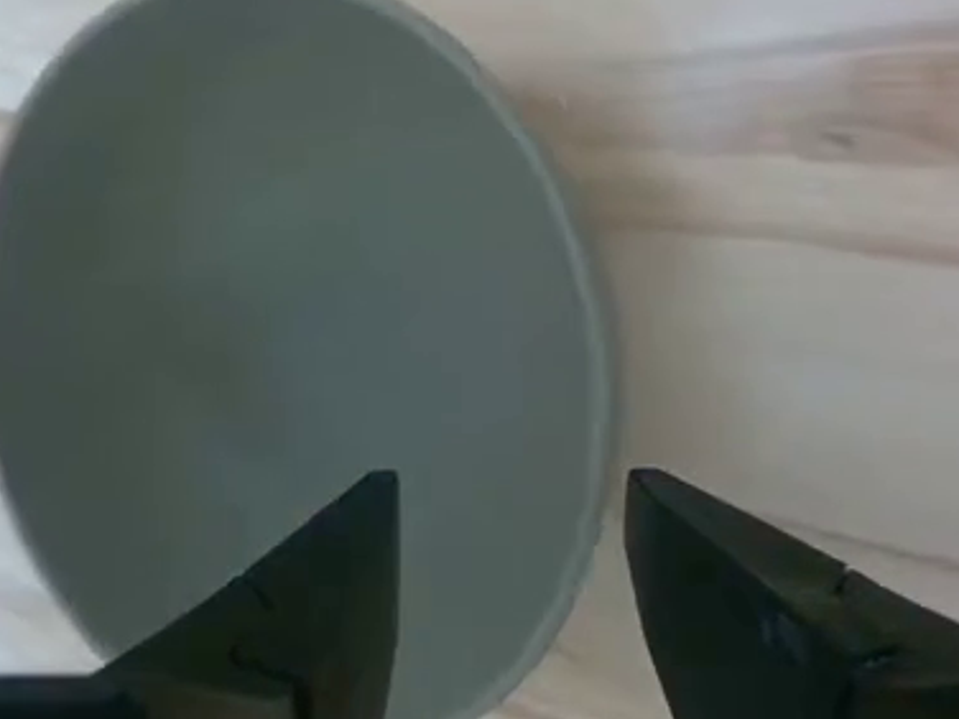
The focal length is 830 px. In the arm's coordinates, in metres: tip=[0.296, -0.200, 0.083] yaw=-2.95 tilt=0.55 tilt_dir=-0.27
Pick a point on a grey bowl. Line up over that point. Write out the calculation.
Grey bowl: pixel (286, 312)
Going straight down, the gripper lands at: (677, 392)
Gap right in the picture ≈ -0.086 m
Gap up in the picture ≈ 0.018 m
Picture right, in the arm's axes = (cos(yaw), sin(yaw)) = (cos(-2.95), sin(-2.95)) = (-0.982, -0.190)
Picture up, in the arm's axes = (-sin(yaw), cos(yaw)) = (0.190, -0.982)
Move = gap right × picture right + gap up × picture up = -0.086 × (-0.982, -0.190) + 0.018 × (0.190, -0.982) = (0.088, -0.001) m
Target = tip + move = (0.296, -0.200) + (0.088, -0.001) = (0.384, -0.201) m
Distance to move = √(0.088² + (-0.001)²) = 0.088 m
Lined up before moving (within 0.02 m)? 0.088 ≥ 0.02, so no
